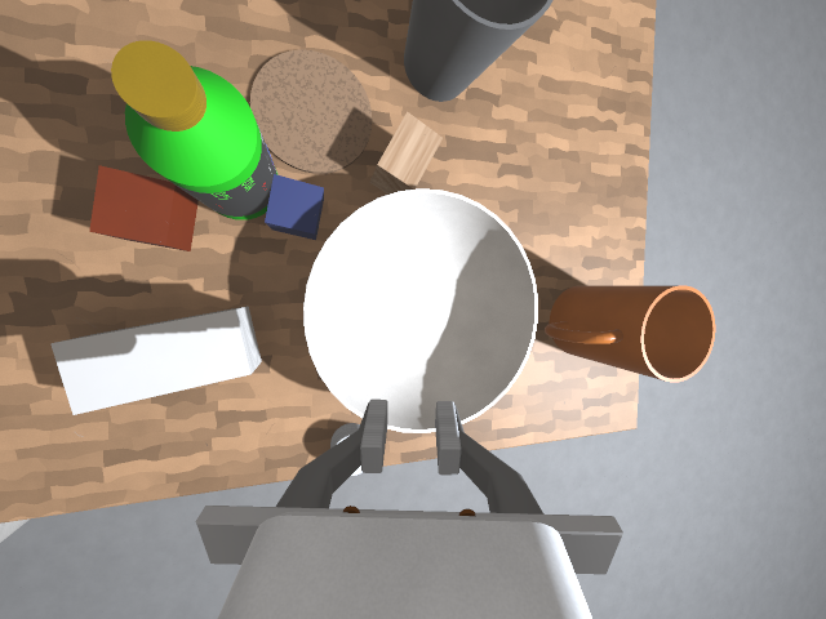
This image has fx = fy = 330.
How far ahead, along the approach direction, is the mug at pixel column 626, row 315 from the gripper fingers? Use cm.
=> 12.0 centimeters
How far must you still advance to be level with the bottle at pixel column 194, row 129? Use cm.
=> 4.8 centimeters
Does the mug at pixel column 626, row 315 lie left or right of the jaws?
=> right
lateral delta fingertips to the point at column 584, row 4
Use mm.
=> right by 172 millimeters
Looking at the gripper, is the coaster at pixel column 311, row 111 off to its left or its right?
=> left
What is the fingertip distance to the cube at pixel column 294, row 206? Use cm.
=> 17.9 centimeters
